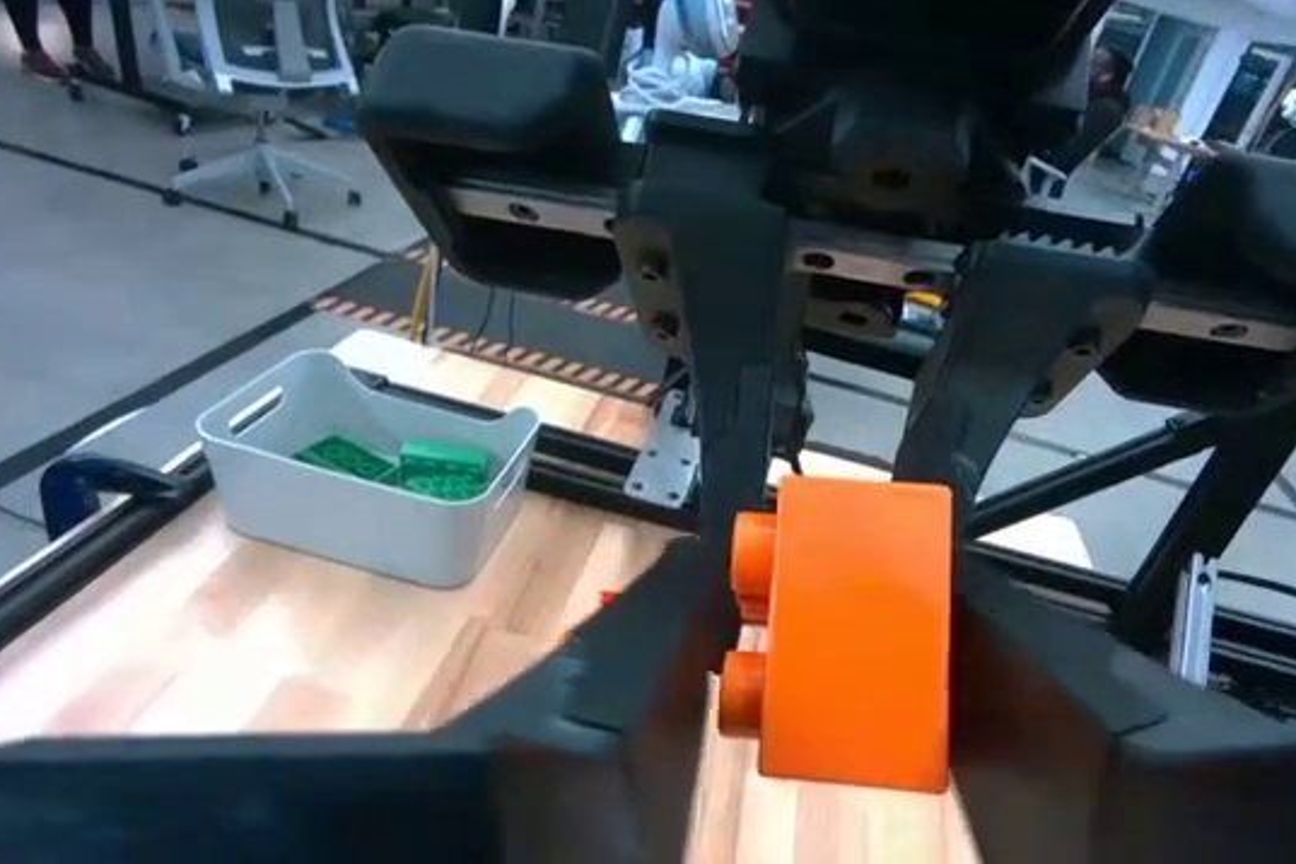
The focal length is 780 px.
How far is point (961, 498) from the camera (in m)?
0.129
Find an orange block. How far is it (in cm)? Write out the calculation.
Location: (860, 628)
Edges: (830, 781), (852, 477)
Apparent span = √((852 − 830)² + (781 − 477)²) = 305 px
Real span ≈ 3.3 cm
Depth = focal length × real span ÷ apparent span = 780 × 3.3 ÷ 305 = 8.4 cm
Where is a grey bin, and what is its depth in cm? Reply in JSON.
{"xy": [450, 536], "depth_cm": 50.7}
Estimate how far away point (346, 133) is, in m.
3.902
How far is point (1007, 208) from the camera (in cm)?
14.0
